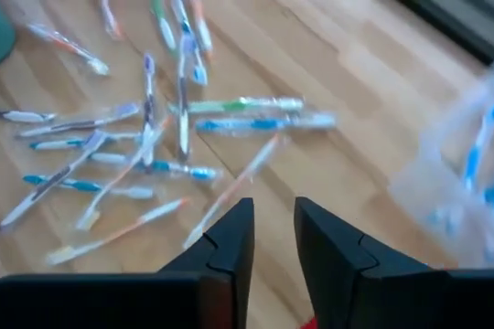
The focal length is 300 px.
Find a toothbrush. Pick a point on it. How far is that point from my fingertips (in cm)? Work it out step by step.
Where the fingertips would meet: pixel (280, 212), depth: about 10.9 cm
Toothbrush: pixel (69, 251), depth: about 36.6 cm
Forward = object depth - fingertip depth = 36.6 - 10.9 = 25.7 cm
Right of the fingertips: about -23.7 cm
Down from the fingertips: about 9.3 cm
Straight-line distance = sqrt(forward^2 + right^2 + down^2) = sqrt(25.7^2 + (-23.7)^2 + 9.3^2) = 36.2 cm
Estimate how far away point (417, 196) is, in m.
0.358
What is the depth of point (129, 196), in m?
0.380
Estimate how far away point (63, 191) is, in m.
0.390
